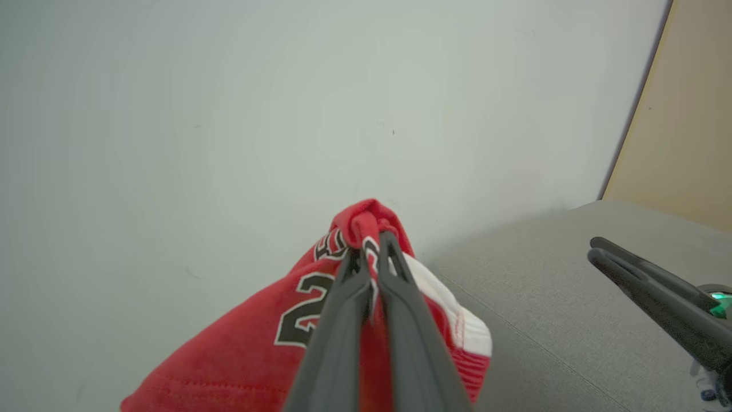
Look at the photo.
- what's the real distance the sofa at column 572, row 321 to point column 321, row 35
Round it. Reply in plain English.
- That's roughly 0.60m.
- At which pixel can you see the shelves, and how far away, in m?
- I can't spot any shelves.
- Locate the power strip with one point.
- I'd need a view that shows the power strip, and this one doesn't.
